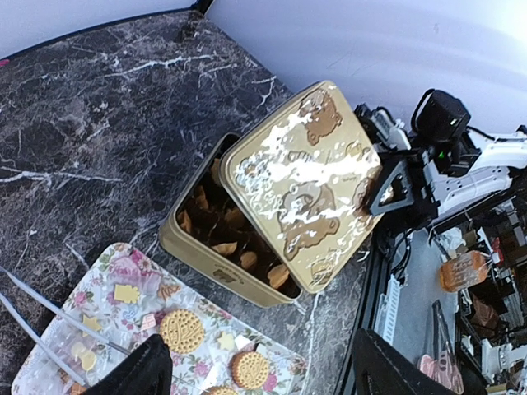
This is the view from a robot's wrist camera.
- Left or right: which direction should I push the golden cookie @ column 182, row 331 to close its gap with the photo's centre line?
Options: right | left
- right
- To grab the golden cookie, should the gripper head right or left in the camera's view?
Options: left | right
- left
